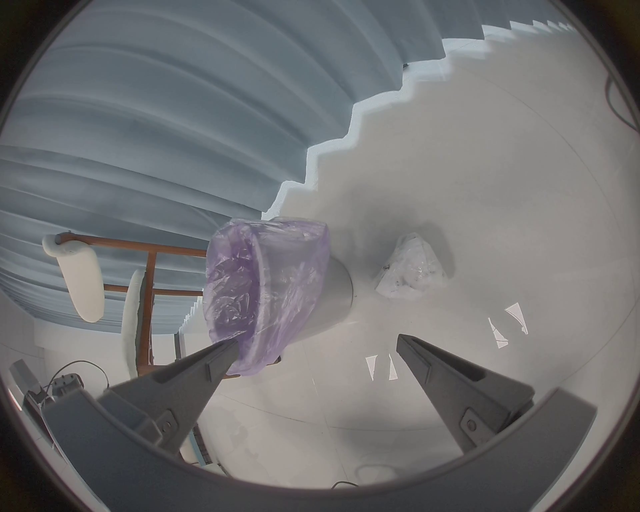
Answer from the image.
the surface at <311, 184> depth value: 53.3 centimeters
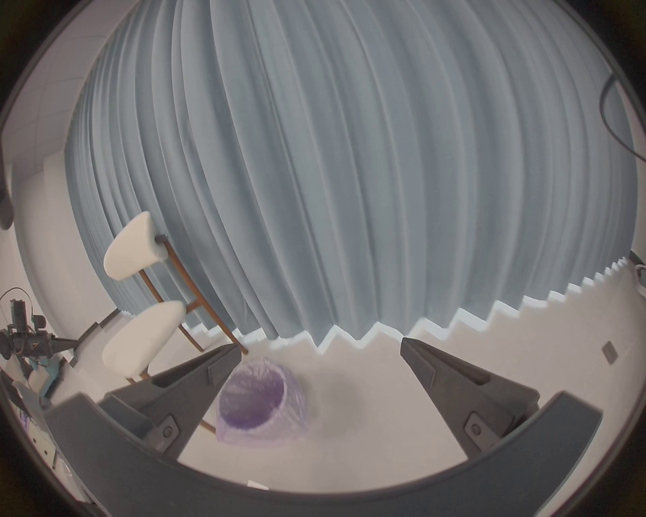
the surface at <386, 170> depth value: 42.0 centimeters
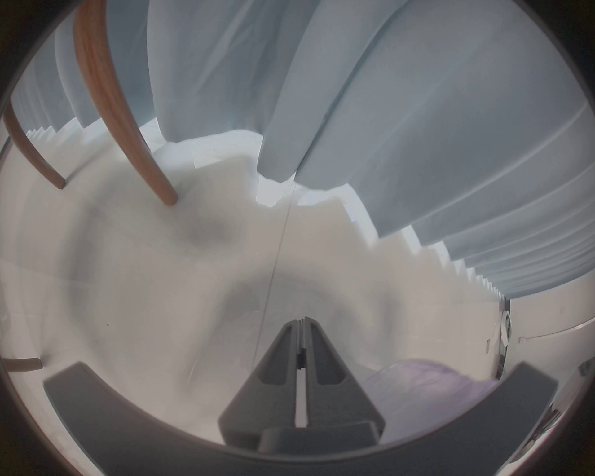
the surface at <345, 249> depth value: 31.8 centimeters
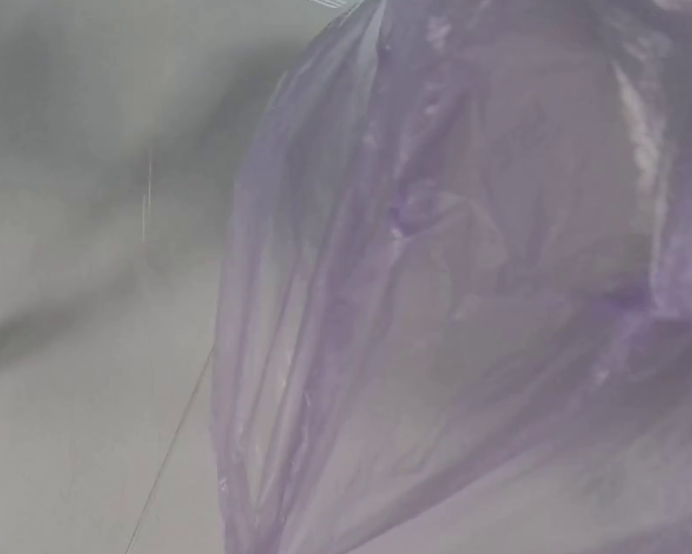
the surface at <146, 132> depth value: 28.8 centimeters
